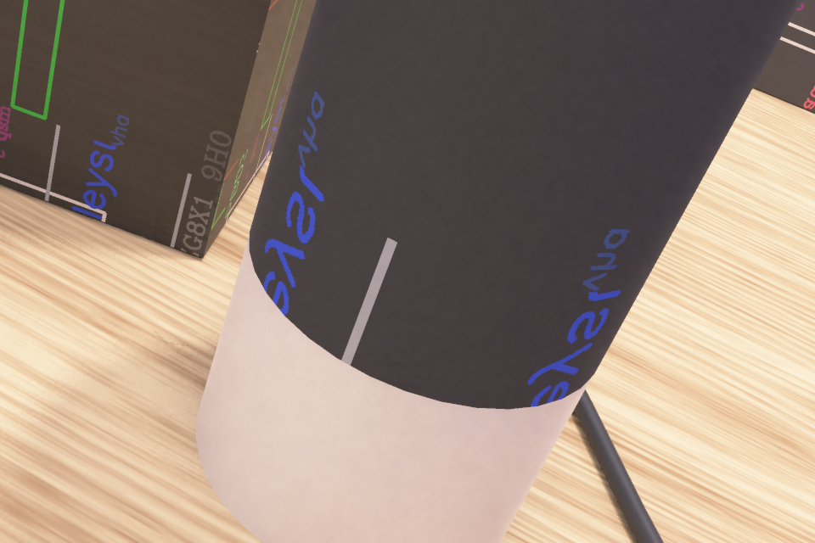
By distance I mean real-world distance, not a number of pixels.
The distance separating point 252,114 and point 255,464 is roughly 0.084 m.
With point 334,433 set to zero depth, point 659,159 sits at -0.023 m.
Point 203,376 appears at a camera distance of 0.192 m.
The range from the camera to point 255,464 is 0.160 m.
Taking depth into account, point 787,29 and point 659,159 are 0.350 m apart.
